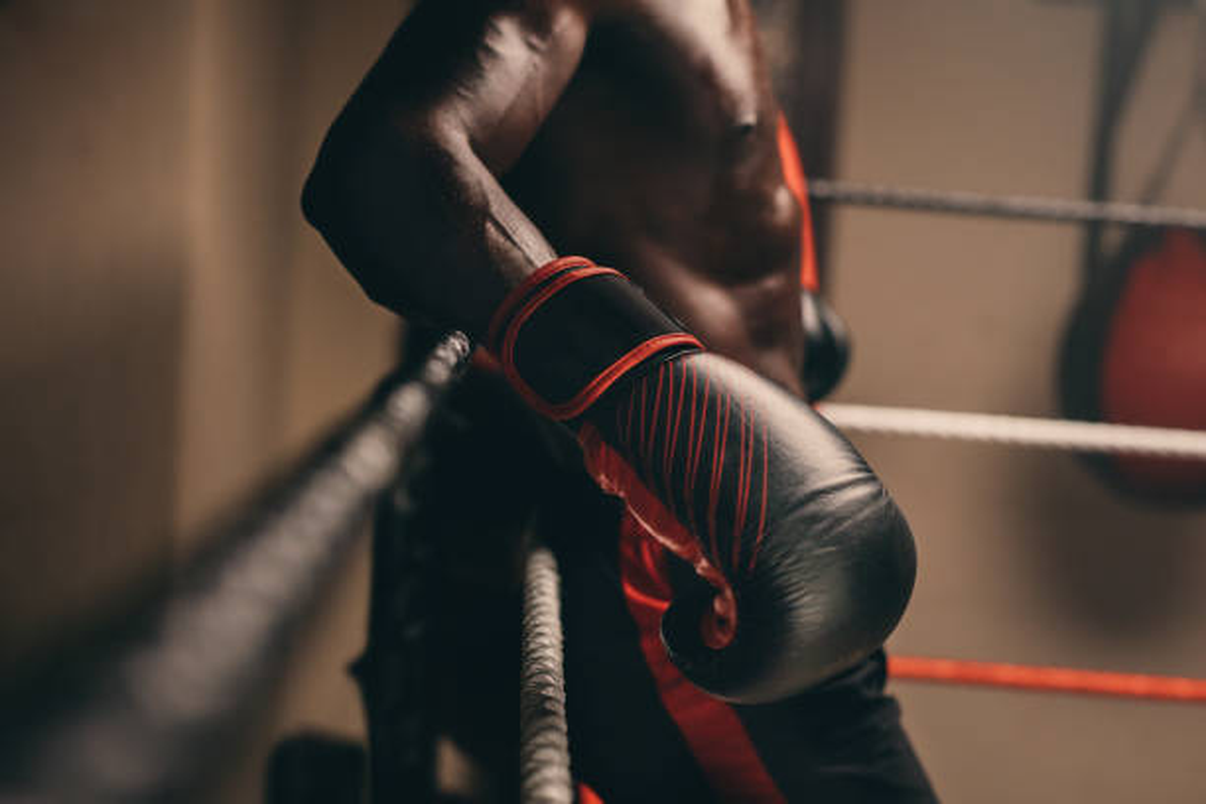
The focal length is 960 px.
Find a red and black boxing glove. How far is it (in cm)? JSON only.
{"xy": [714, 483], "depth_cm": 50.4}
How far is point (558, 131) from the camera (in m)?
0.743
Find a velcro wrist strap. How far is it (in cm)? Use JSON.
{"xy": [578, 335], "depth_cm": 53.0}
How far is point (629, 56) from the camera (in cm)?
73.2
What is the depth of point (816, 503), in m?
0.496
